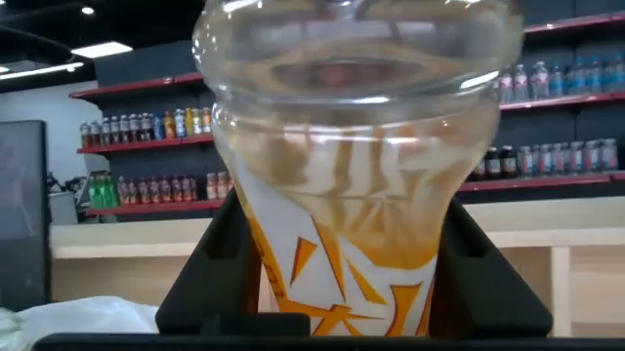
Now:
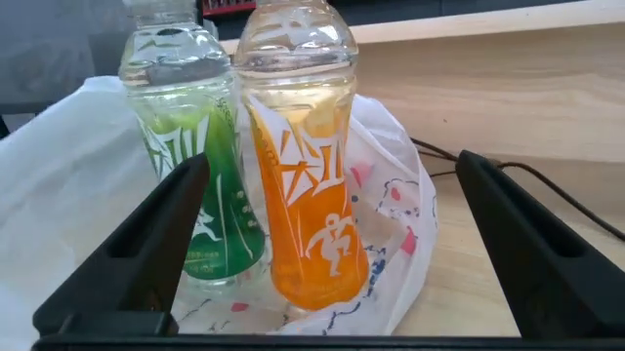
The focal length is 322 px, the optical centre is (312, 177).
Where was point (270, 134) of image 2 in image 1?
moved
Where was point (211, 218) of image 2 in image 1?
out of view
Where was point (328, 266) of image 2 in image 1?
out of view
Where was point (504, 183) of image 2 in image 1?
on the gripper
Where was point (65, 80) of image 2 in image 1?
out of view
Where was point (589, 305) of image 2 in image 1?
on the gripper
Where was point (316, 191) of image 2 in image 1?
out of view
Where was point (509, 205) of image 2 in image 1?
on the gripper
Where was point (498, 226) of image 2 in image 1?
on the gripper
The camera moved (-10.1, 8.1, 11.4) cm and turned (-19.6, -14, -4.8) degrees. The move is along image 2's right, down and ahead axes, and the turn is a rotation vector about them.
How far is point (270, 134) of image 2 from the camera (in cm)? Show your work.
Match in image 1: it moved, so can't triangulate
Depth: about 16.0 cm
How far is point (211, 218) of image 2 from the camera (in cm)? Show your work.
Match in image 1: out of view, so can't triangulate
Depth: about 22.1 cm
